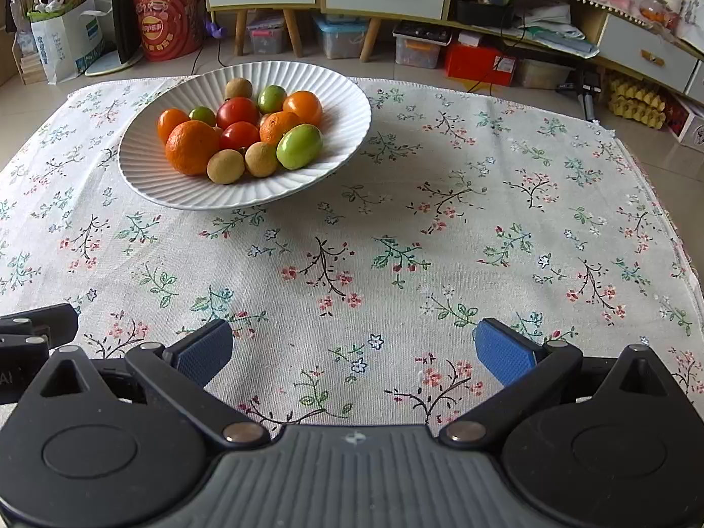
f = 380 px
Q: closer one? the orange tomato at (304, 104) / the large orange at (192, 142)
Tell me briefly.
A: The large orange, it seems.
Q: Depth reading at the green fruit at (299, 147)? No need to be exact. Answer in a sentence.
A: It's roughly 25cm from the lens.
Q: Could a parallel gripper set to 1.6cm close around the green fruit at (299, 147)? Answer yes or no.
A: no
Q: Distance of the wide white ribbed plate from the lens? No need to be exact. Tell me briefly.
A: Somewhere near 25cm.
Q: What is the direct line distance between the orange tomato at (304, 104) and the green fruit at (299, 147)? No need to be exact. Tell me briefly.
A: Just about 6cm.
